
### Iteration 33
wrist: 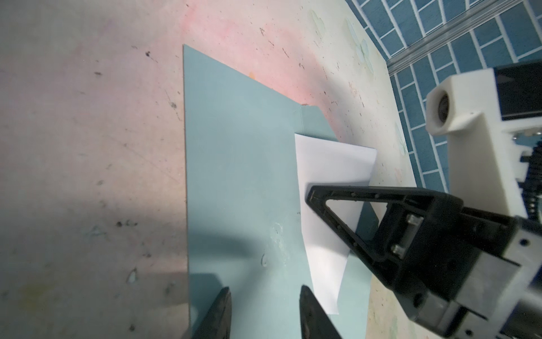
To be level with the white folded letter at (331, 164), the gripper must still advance 9.3 cm.

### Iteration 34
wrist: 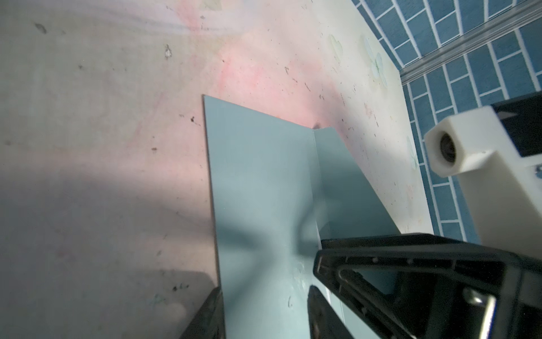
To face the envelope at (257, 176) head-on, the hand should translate 0.3 cm to the left and 3.5 cm up.

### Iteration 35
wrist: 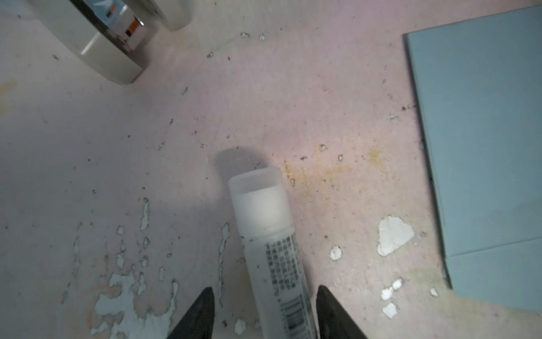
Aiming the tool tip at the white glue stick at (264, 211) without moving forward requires 0.1 cm to the right and 4.3 cm up.

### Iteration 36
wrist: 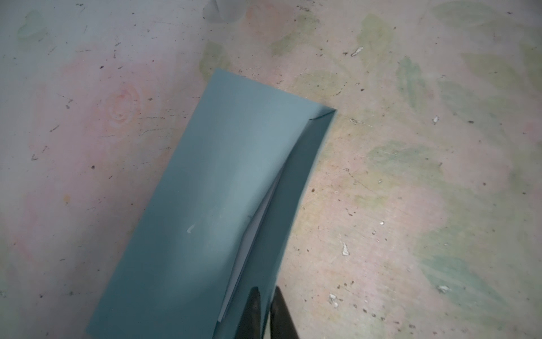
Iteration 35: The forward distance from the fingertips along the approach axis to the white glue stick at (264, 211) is 0.6 cm.
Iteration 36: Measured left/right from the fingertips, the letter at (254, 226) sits 0.6 cm to the left.
